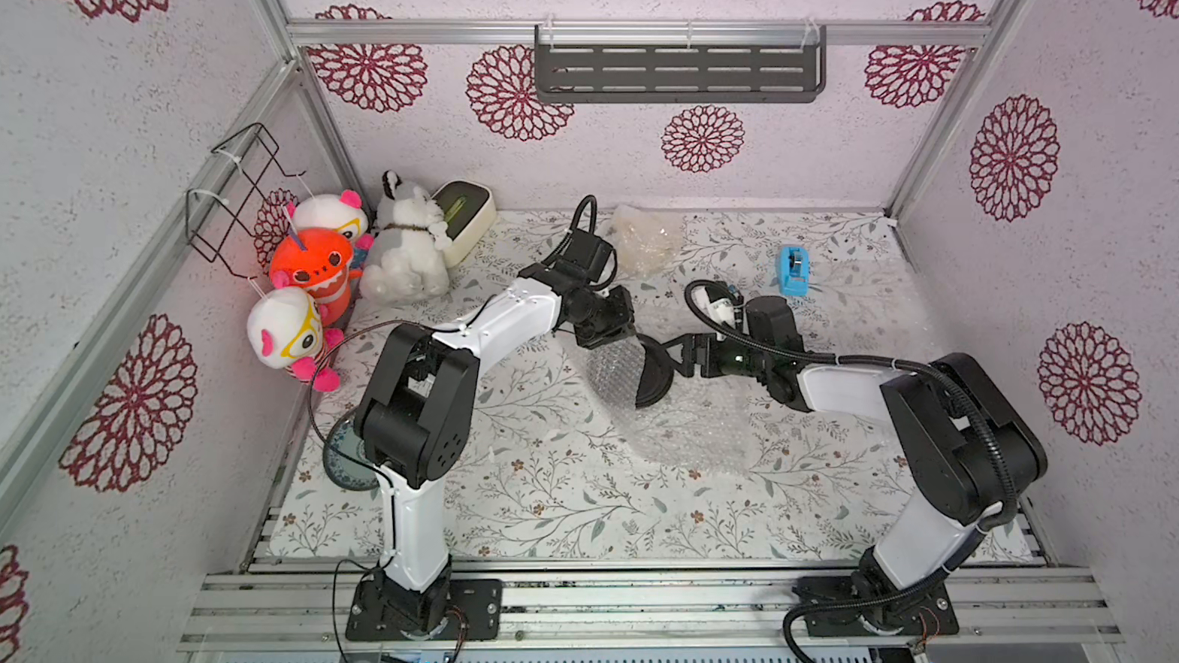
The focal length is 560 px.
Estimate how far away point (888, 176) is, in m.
1.215
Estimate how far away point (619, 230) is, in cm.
115.1
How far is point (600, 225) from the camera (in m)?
1.223
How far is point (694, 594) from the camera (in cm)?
77.5
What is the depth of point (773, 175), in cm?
122.3
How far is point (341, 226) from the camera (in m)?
0.973
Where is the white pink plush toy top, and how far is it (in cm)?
(344, 212), 96.0 cm
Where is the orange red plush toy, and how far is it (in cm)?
(315, 261), 90.7 cm
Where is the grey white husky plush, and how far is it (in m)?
(407, 261), 1.003 m
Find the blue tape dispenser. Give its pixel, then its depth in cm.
(795, 264), 110.5 cm
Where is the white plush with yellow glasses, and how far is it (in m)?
(285, 325), 0.819 m
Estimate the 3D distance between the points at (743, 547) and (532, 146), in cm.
82.2
